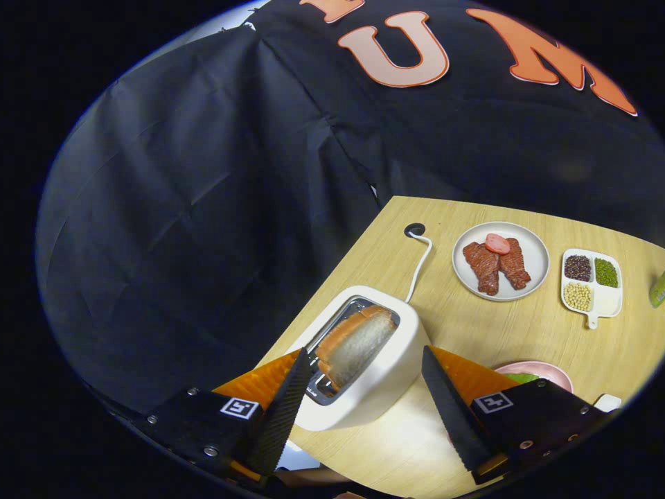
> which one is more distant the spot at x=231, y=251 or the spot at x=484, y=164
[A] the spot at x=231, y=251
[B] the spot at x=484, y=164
[A] the spot at x=231, y=251
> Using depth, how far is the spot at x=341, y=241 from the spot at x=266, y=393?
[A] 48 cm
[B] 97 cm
[B] 97 cm
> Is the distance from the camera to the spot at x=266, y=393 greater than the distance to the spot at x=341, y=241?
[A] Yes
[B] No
[B] No
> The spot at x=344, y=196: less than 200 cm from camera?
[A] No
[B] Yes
[B] Yes
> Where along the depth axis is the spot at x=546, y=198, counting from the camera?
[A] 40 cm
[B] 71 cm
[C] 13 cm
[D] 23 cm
[A] 40 cm
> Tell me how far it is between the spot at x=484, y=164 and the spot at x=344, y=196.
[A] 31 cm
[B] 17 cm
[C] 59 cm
[C] 59 cm
